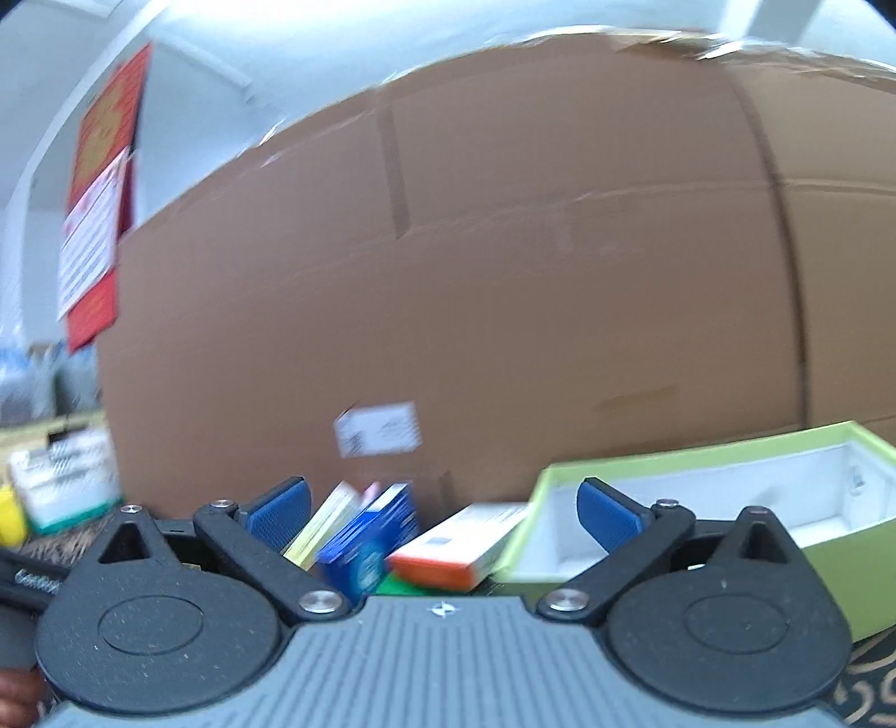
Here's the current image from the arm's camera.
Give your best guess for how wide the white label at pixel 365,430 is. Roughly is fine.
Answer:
About 5cm.
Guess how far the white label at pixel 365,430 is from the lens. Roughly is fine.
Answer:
About 39cm from the camera.
